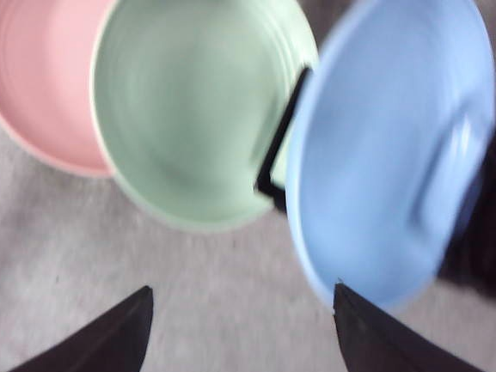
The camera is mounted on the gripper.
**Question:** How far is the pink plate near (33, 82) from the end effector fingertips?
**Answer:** Roughly 0.322 meters.

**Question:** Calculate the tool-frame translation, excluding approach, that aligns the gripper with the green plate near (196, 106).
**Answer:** Left 0.037 meters, up 0.033 meters.

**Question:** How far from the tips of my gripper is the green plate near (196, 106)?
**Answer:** Roughly 0.219 meters.

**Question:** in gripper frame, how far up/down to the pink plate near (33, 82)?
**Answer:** Up 0.049 meters.

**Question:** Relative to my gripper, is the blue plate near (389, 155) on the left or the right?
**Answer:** Right.

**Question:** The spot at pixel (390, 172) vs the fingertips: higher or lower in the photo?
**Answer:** Higher.

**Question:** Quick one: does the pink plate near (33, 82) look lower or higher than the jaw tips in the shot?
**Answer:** Higher.

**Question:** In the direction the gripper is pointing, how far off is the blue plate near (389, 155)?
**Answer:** Roughly 0.155 meters.

